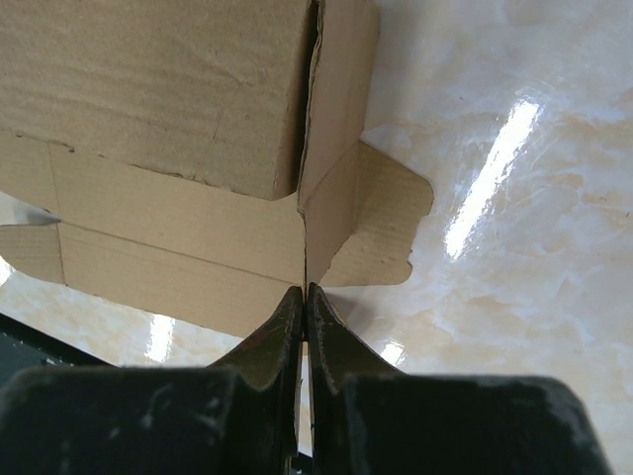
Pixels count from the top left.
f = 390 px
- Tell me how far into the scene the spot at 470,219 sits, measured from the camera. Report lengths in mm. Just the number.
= 184
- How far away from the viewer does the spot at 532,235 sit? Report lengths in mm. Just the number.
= 179
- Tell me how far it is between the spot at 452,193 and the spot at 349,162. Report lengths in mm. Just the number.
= 52
